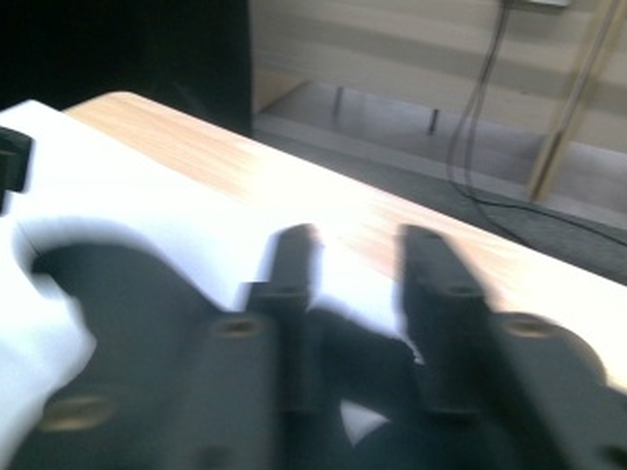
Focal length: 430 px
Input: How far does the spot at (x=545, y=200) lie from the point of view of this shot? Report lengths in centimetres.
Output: about 138.8 cm
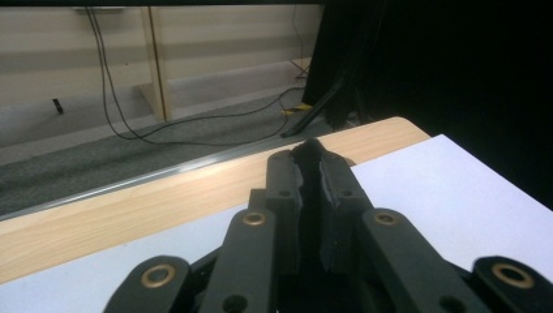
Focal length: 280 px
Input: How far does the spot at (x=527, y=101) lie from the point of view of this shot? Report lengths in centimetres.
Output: about 96.4 cm
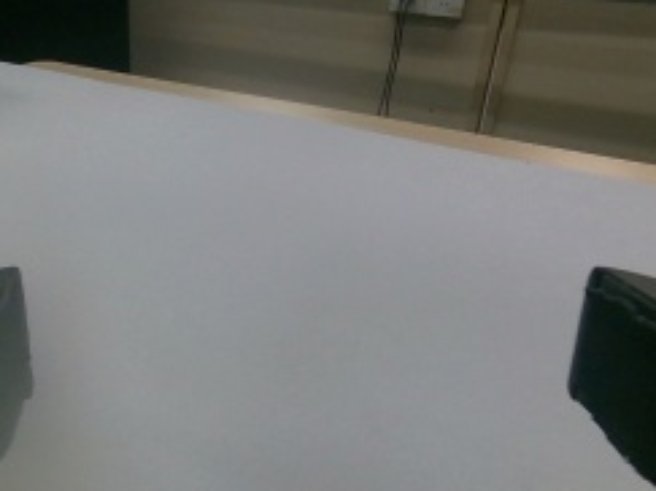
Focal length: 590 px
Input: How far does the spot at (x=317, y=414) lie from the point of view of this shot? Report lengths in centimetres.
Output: about 21.6 cm
